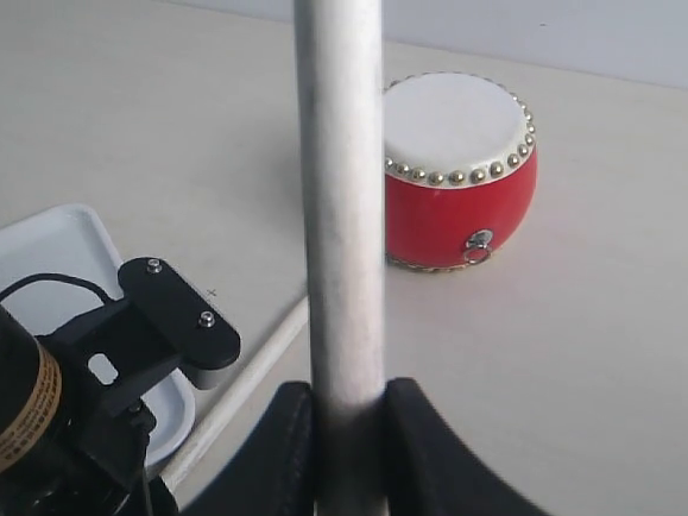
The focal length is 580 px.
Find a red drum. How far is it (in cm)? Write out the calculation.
Location: (460, 136)
Edge pixels: (459, 73), (462, 265)
Apparent size = √((462 - 459)² + (265 - 73)²) = 192 px
Physical size ≈ 14.1 cm
Depth = focal length × physical size / apparent size = 580 × 14.1 / 192 = 42.6 cm
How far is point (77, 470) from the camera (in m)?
0.24
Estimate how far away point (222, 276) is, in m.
0.46
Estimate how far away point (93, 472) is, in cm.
24.7
